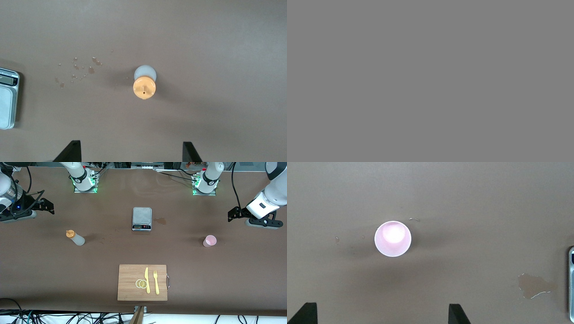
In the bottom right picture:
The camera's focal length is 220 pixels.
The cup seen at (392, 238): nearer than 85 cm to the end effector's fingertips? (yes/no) Yes
